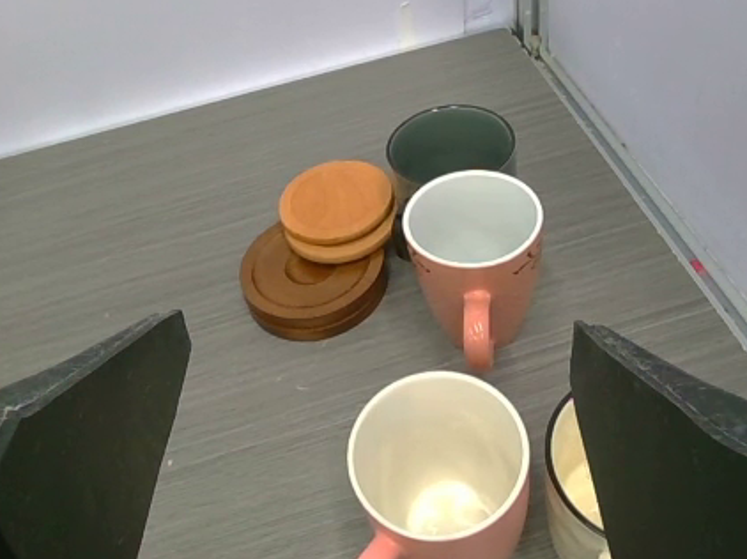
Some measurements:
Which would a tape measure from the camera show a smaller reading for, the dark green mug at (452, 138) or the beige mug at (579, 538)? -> the beige mug
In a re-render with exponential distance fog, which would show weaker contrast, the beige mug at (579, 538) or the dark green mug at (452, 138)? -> the dark green mug
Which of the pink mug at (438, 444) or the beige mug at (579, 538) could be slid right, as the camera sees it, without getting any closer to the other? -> the beige mug
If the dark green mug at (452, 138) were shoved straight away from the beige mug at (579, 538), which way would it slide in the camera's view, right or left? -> left
